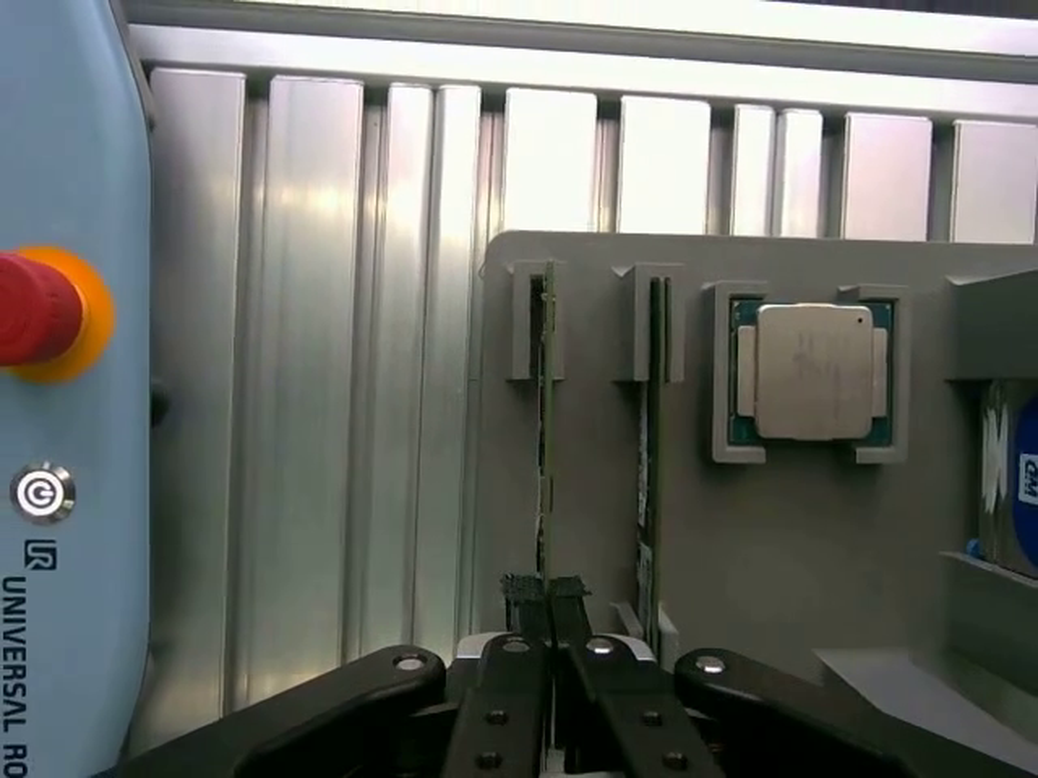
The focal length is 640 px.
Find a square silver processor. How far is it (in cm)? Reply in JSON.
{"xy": [813, 388], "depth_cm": 20.1}
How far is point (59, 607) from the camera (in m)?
0.180
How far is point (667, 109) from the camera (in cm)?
22.0
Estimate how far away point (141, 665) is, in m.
0.188
